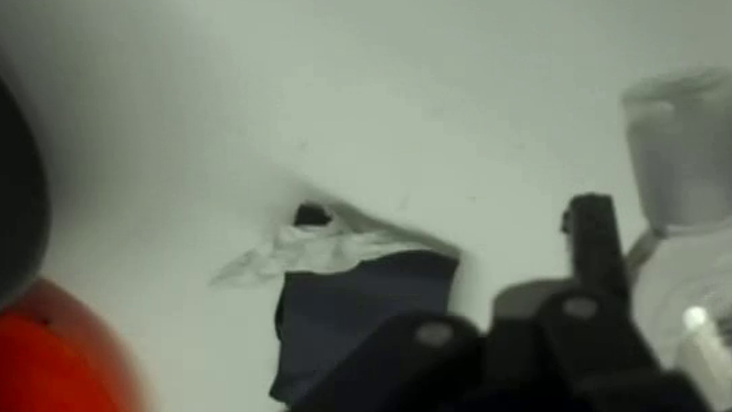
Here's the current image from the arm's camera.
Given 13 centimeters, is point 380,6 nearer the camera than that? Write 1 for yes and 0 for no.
0
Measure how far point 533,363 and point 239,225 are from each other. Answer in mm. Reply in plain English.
Going straight from point 533,363 to point 239,225 covers 203 millimeters.
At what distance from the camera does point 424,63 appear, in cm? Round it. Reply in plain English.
From the viewpoint of this photo, point 424,63 is 29 centimeters away.
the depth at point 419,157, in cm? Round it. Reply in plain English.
Point 419,157 sits 29 centimeters from the camera.
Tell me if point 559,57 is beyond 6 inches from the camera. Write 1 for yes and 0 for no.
1
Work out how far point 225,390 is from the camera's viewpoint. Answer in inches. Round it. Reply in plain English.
Point 225,390 has a depth from the camera of 13 inches.
